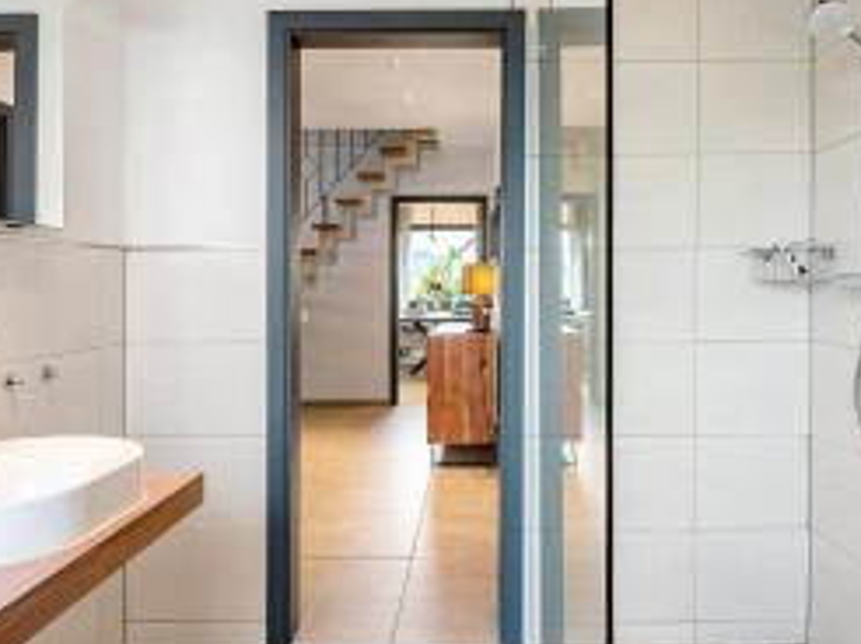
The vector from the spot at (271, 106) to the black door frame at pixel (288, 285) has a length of 0.53 m.
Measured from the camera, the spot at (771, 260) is 2.78 m away.
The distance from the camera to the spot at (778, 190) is 2.81 m.
